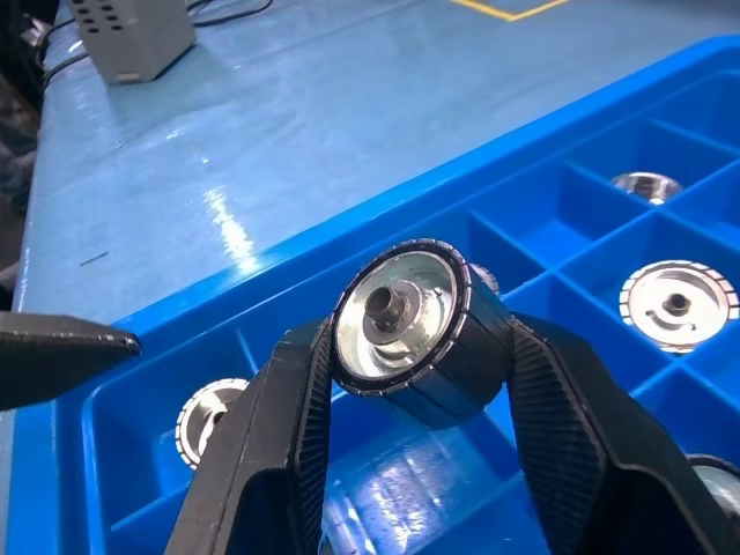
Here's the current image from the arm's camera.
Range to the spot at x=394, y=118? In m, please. 0.364
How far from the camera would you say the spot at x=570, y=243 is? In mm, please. 213
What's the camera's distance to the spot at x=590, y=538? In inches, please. 2.5
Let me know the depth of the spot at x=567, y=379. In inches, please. 2.8
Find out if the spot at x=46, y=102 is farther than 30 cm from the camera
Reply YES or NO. YES
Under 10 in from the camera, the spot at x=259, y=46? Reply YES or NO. NO
